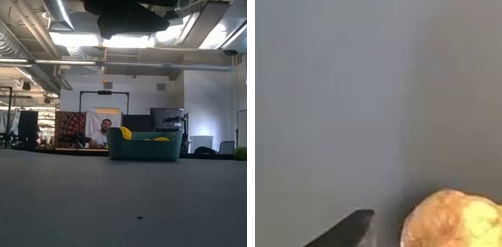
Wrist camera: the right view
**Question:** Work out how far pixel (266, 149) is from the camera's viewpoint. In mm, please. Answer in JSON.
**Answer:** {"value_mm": 190}

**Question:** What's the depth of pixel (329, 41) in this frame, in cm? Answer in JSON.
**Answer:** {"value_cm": 18.2}

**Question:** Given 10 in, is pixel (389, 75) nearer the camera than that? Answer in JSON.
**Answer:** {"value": true}

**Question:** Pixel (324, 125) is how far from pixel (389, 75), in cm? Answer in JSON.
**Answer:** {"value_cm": 3.2}

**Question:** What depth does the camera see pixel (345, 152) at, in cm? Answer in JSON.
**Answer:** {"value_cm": 19.7}

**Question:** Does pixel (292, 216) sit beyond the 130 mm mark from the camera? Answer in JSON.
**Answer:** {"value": true}

